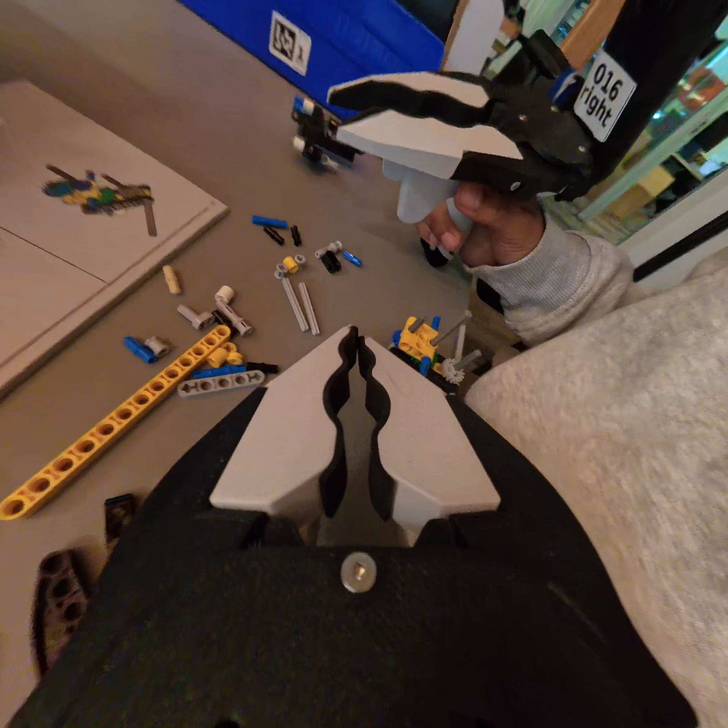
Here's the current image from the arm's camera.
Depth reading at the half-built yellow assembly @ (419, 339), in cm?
That's 19.1 cm.

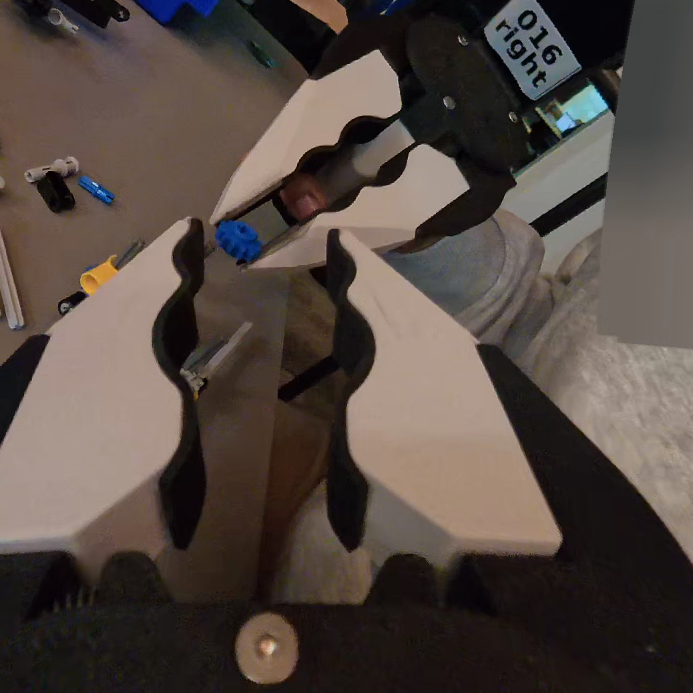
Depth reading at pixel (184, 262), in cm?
That's 11.2 cm.

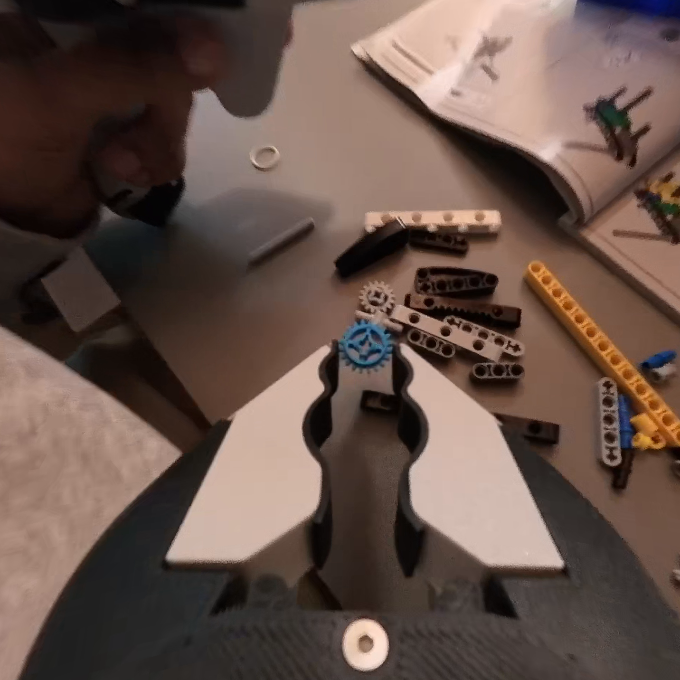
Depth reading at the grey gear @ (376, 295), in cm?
That's 19.3 cm.

